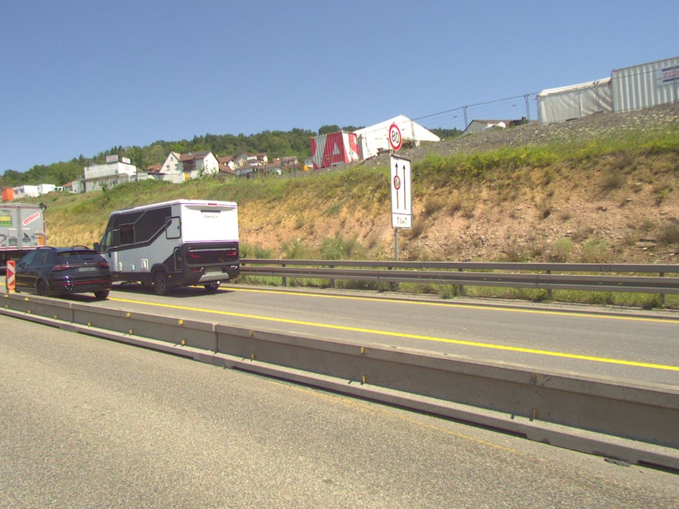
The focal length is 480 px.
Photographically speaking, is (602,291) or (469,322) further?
(602,291)

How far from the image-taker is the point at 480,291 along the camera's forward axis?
12593 mm

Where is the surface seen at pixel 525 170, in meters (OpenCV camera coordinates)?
(7.08, -3.14, 18.90)

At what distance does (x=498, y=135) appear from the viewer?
92.7 feet

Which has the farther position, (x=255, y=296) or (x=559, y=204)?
(x=559, y=204)

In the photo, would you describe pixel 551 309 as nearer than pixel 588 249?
Yes

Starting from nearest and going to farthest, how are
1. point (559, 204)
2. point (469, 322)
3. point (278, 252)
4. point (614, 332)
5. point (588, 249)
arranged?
point (614, 332) → point (469, 322) → point (588, 249) → point (559, 204) → point (278, 252)

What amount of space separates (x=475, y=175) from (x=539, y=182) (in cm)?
263

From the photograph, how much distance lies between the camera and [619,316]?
9.32 metres

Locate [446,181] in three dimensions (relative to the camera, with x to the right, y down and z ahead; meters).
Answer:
(4.50, -3.01, 20.65)

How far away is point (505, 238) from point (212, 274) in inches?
385

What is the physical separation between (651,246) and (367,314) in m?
8.86

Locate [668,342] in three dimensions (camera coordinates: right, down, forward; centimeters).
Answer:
(447, 116, 699)

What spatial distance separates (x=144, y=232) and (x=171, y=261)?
175cm

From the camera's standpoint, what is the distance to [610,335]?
296 inches

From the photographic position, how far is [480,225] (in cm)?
1787

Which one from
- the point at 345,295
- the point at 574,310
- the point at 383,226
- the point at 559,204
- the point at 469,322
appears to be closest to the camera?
the point at 469,322

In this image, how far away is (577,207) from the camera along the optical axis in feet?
53.9

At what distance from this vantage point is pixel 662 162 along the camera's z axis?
16.0 meters

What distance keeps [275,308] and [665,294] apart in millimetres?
7754

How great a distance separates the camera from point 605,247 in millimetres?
14005

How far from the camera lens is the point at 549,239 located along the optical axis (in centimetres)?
1562

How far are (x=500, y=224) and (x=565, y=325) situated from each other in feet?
31.1
